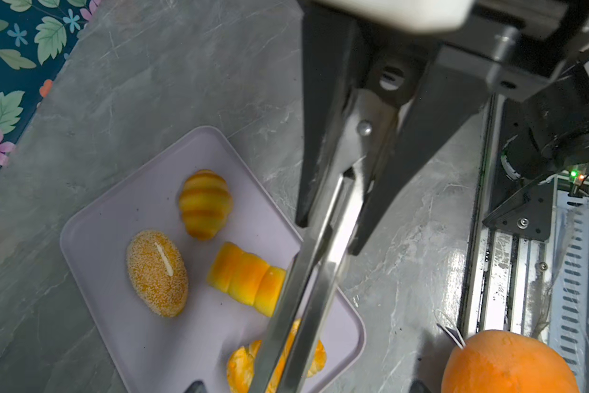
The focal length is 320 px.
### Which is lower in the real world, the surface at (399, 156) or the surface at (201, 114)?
It's the surface at (201, 114).

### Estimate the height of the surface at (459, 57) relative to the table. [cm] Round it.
Its height is 34 cm.

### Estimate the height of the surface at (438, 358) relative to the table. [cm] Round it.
Its height is 0 cm.

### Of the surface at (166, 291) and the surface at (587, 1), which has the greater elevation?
It's the surface at (587, 1).

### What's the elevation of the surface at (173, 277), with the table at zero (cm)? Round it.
It's 4 cm up.

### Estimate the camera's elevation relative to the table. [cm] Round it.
The camera is at 41 cm.

